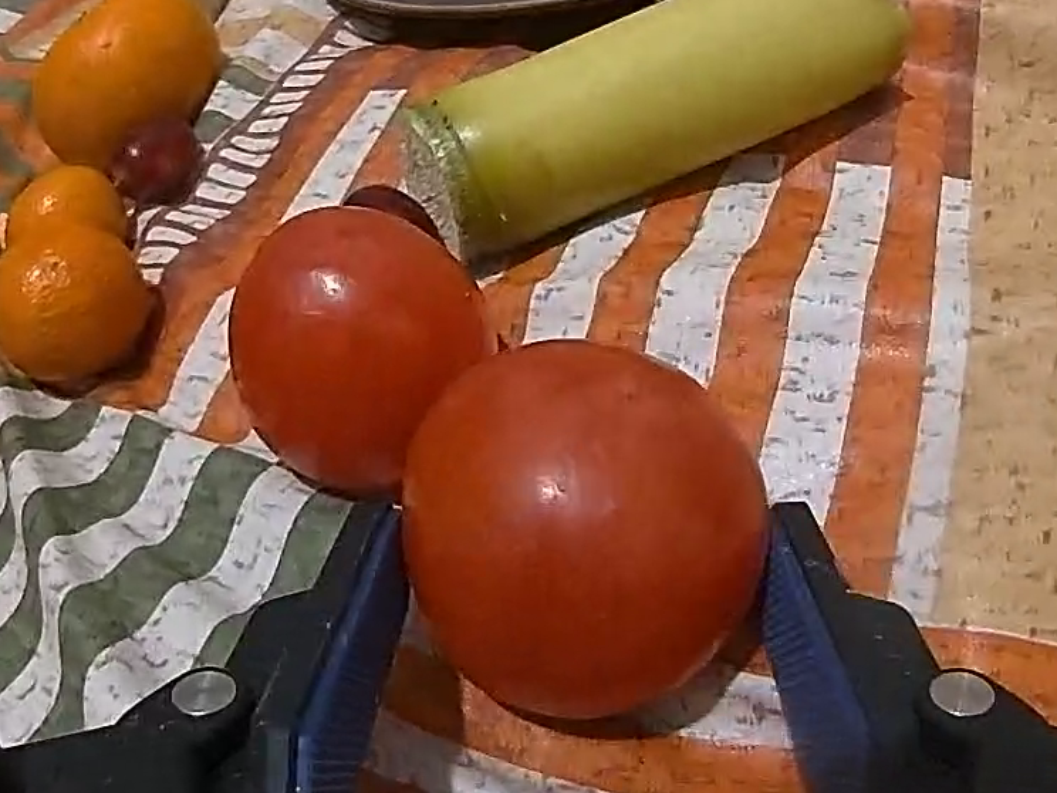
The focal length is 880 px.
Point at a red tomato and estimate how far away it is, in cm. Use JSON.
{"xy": [580, 498], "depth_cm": 9.6}
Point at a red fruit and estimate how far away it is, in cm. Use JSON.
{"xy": [161, 157], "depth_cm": 20.9}
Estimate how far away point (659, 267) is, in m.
0.164
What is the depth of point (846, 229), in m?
0.166
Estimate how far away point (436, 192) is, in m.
0.169
